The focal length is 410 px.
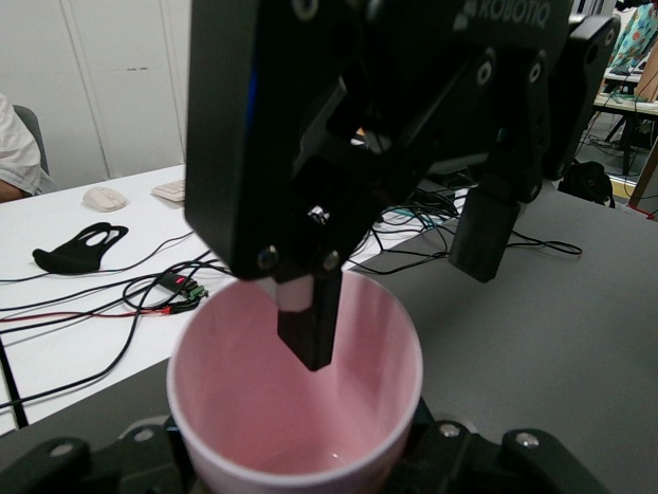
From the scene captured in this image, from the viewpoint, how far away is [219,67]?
0.277ft

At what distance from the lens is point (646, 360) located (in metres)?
0.55

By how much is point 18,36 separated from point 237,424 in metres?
2.11

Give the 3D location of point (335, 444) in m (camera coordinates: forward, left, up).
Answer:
(0.171, -0.003, -0.084)

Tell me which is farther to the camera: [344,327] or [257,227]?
[344,327]

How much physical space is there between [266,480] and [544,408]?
19.66 inches

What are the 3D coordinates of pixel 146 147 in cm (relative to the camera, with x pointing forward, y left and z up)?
(213.8, 94.9, 51.7)

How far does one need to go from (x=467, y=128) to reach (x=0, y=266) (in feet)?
2.82

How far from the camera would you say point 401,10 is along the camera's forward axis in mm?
88

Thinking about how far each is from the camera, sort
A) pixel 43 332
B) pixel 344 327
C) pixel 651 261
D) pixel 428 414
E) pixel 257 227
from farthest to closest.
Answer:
1. pixel 651 261
2. pixel 43 332
3. pixel 344 327
4. pixel 428 414
5. pixel 257 227

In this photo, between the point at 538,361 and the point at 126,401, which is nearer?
the point at 126,401

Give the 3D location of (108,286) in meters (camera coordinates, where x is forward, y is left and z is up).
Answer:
(0.678, 0.365, -0.065)

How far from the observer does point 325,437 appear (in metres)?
0.17

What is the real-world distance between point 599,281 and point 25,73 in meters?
2.13

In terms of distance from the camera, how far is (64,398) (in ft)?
1.58

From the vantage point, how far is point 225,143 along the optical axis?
0.288 ft

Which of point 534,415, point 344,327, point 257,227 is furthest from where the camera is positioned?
point 534,415

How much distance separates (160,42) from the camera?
1981mm

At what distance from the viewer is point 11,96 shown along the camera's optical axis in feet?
5.54

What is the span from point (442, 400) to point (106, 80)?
81.05 inches

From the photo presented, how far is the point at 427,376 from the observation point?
52.0 cm

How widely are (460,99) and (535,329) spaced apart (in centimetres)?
58.7
